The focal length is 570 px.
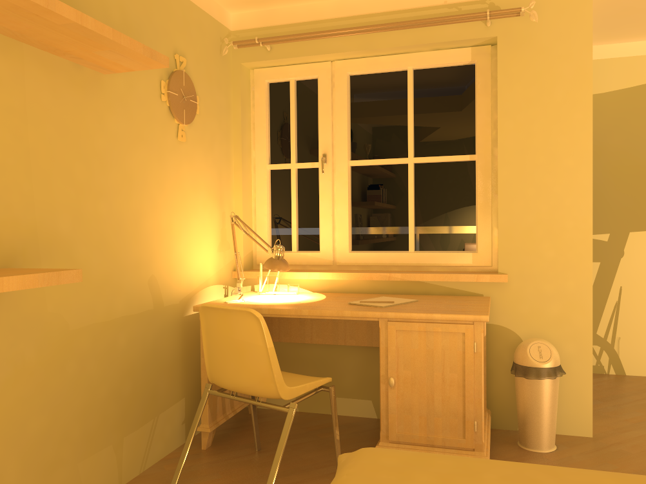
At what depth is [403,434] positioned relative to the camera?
2.53 meters

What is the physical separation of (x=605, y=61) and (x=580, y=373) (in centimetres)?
243

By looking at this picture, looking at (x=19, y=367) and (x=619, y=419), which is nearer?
(x=19, y=367)

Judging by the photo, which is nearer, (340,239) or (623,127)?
(340,239)

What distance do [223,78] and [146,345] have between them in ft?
5.37

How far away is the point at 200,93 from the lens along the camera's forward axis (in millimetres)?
3097

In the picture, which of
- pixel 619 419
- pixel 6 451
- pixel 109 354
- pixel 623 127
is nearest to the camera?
pixel 6 451

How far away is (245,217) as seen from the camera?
353 centimetres

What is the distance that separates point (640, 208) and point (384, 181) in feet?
6.71

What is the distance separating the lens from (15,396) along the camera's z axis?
1.90 meters

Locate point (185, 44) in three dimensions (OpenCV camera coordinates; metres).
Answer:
(-0.71, -1.03, 2.96)

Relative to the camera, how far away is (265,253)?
358 centimetres

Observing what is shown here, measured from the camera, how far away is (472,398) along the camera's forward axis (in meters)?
2.44

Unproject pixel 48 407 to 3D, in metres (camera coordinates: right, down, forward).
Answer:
(-0.98, 0.59, 2.04)

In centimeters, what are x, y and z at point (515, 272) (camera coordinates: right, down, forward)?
(102, 16, 303)

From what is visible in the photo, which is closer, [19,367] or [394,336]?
[19,367]

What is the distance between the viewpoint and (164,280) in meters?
2.75

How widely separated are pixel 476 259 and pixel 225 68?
183cm

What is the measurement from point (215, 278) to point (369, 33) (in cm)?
164

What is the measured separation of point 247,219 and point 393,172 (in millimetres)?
943

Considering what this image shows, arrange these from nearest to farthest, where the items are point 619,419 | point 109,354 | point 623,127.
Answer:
1. point 109,354
2. point 619,419
3. point 623,127

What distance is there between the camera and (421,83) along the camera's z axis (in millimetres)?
3303

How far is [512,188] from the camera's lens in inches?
119
